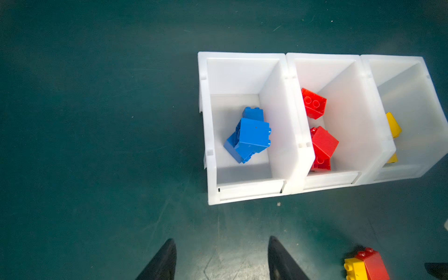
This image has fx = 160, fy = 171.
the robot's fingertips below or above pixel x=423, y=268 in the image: above
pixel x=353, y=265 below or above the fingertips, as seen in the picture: below
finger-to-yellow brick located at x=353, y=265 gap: 270 mm
